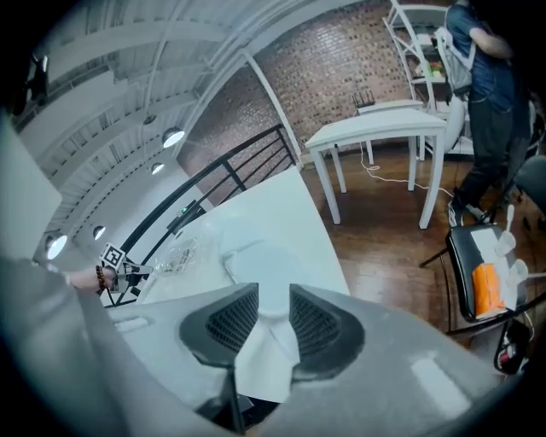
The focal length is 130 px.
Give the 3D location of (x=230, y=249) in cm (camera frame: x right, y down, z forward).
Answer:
(-10.2, 7.2, 29.4)

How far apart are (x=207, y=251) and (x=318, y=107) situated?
2.513m

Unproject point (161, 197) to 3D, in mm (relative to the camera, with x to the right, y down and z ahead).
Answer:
(-4535, -887, 4216)

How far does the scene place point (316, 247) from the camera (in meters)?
0.184

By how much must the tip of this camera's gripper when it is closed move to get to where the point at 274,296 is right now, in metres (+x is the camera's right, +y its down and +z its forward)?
(0.008, 0.051, 0.052)

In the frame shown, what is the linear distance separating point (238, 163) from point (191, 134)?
1940 millimetres

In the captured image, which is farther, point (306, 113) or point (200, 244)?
point (306, 113)

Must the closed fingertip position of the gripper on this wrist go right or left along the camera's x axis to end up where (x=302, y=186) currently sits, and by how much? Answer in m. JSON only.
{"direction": "right", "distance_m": 0.086}

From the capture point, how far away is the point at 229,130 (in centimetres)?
268.0

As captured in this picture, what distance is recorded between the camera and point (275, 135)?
2.360m

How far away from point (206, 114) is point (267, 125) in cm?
180.2

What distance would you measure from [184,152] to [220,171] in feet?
6.153

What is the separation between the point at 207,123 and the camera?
272.2cm

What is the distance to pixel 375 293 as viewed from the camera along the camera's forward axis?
0.591 m

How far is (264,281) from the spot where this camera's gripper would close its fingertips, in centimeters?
8.9

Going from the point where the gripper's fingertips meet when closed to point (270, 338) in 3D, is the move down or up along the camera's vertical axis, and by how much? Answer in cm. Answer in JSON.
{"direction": "down", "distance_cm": 8.5}

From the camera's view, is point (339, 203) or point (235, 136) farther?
point (235, 136)

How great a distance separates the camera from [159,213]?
2.921 feet

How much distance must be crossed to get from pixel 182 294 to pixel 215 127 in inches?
149.70

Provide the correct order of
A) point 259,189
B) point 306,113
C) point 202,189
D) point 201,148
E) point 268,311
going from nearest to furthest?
point 268,311
point 259,189
point 306,113
point 201,148
point 202,189

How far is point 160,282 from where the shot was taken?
0.352m

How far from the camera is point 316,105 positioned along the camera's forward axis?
1651mm

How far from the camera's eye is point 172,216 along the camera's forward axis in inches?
180.06

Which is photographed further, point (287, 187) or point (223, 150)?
point (223, 150)

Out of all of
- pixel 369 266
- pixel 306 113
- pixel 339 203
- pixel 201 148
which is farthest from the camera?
pixel 201 148

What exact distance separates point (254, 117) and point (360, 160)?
7.126ft

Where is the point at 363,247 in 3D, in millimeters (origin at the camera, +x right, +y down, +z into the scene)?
(670, 207, 844)
